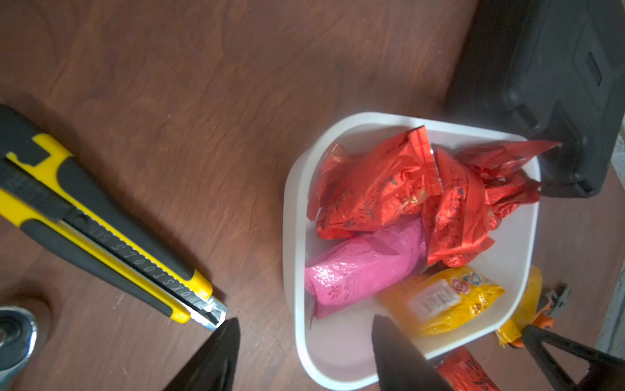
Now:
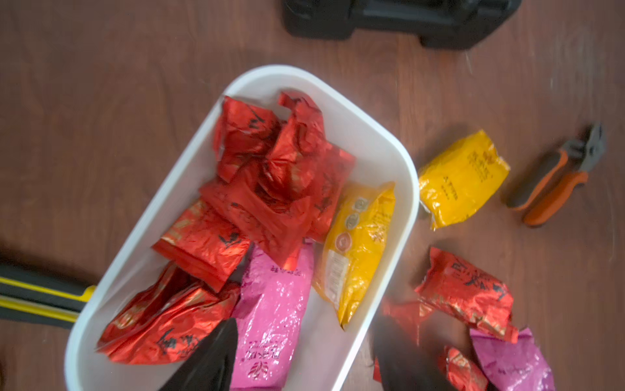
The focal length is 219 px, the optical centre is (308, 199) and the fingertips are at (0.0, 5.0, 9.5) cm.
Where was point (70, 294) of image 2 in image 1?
[175, 273]
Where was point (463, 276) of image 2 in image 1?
[473, 374]
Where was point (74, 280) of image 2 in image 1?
[181, 258]
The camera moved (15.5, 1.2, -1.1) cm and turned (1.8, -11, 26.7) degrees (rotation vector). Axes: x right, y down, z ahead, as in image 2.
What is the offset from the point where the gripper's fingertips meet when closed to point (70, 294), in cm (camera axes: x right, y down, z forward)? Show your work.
Match in image 1: (175, 273)
Lens distortion: small
Without the rotation = (175, 273) rotated by (-1.8, 11, -26.7) degrees = (269, 314)
Shift in x = 269 − 70 = 199 px
Pixels from centre = 269 − 308 = -39 px
Depth = (focal length × move right − pixels from centre × move ahead) ÷ shift = (219 × 15.5 − (-39) × (-1.1)) ÷ 199 = (3394.5 − 42.9) ÷ 199 = 3351.6 ÷ 199 = 16.8 cm
Right of the camera ≈ -18.4 cm
Down from the camera ≈ 6.8 cm
Offset = (right, down, depth) − fingertips = (-18.4, 6.8, 16.8) − (0.0, 5.0, 9.5) = (-18.4, 1.8, 7.3) cm
If I closed now, would that point be between the fingertips? no
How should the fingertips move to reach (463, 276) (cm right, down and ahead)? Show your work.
Match in image 1: (473, 374)
Lens distortion: small
Without the rotation = (473, 374) rotated by (-1.8, 11, -26.7) degrees = (642, 299)
Shift in x = 642 − 463 = 179 px
Pixels from centre = 642 − 308 = 334 px
Depth = (focal length × move right − pixels from centre × move ahead) ÷ shift = (219 × 15.5 − 334 × (-1.1)) ÷ 179 = (3394.5 − (-367.4)) ÷ 179 = 3761.9 ÷ 179 = 21.0 cm
Right of the camera ≈ 14.9 cm
Down from the camera ≈ 6.9 cm
Offset = (right, down, depth) − fingertips = (14.9, 6.9, 21.0) − (0.0, 5.0, 9.5) = (14.9, 1.9, 11.5) cm
If I closed now, would that point be between the fingertips? no
